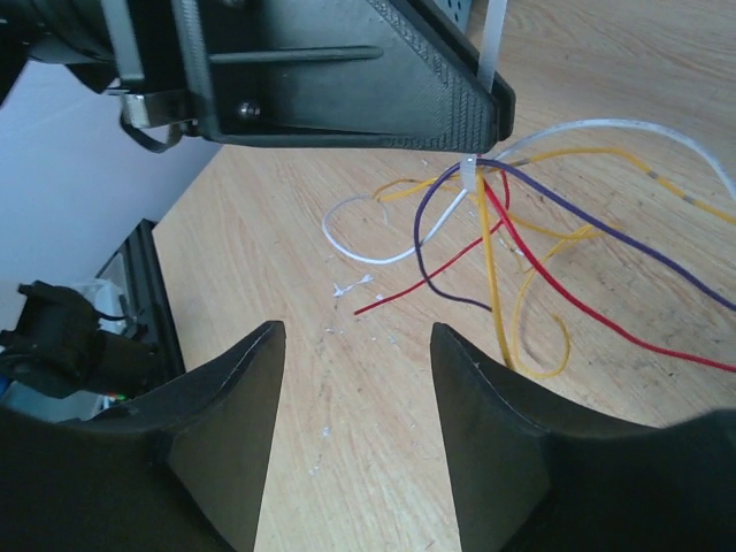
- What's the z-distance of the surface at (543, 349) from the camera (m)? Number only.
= 0.261
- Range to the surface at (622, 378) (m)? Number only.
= 0.230
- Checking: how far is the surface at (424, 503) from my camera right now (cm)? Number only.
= 26.3
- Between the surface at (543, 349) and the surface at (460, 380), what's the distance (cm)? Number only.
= 17.2
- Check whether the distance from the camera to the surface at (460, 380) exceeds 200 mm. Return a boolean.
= False
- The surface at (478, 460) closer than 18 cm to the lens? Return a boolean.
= True
